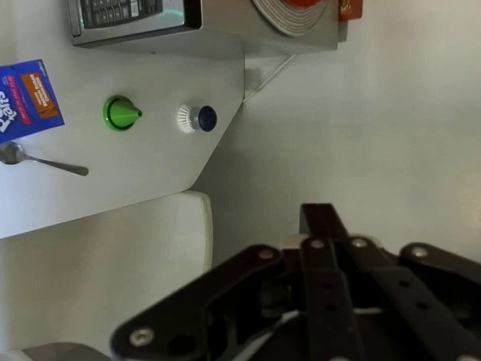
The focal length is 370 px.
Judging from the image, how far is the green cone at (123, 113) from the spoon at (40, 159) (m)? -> 0.167
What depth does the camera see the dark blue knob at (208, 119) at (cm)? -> 85.2
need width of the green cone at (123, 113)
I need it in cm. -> 6.9
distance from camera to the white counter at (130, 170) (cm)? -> 78.4
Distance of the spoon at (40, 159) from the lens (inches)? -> 24.9
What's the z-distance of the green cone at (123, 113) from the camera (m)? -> 0.710
